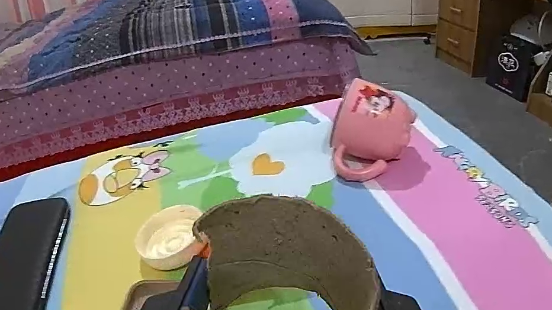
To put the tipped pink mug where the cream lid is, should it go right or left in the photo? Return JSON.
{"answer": "left"}
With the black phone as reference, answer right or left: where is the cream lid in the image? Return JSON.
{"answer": "right"}
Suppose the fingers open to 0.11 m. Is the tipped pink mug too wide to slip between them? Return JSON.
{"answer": false}
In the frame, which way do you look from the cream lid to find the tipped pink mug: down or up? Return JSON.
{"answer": "up"}
